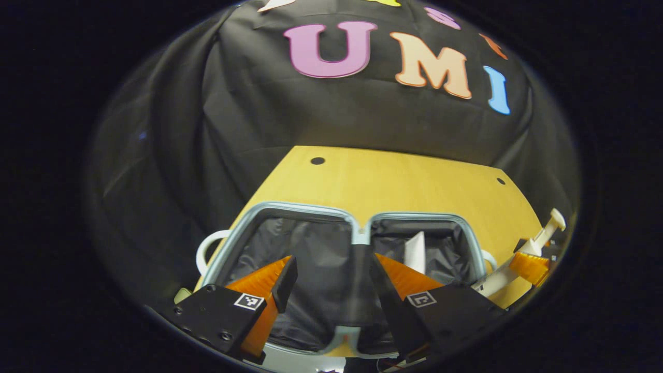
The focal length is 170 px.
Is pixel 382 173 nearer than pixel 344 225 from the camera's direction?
No

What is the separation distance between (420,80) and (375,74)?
16.3cm

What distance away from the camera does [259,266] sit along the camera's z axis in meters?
0.237

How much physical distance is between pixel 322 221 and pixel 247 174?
2.123 ft

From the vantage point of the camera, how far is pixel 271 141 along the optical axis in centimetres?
67.0

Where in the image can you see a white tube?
[416, 252]

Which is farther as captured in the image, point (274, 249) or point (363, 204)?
point (363, 204)

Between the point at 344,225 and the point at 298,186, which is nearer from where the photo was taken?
the point at 344,225

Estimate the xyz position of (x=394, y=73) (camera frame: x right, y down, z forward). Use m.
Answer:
(0.214, -0.446, 0.395)

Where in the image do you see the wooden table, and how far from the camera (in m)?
(404, 181), 0.494 m

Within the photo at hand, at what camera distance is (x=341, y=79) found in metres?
0.445

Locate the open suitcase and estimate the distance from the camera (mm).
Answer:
[357, 233], 259 mm

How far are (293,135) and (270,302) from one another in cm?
67.8

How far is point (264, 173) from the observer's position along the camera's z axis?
30.93 inches

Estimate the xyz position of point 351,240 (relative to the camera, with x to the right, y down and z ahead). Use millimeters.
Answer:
(33, 92, 254)

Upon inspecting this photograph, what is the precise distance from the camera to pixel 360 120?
56.4cm

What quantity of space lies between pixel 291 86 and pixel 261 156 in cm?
39.0

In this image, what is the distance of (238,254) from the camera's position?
24.8 cm

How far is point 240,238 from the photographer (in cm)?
25.8

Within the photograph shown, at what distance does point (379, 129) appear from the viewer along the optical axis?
577 mm

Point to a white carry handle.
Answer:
(207, 248)
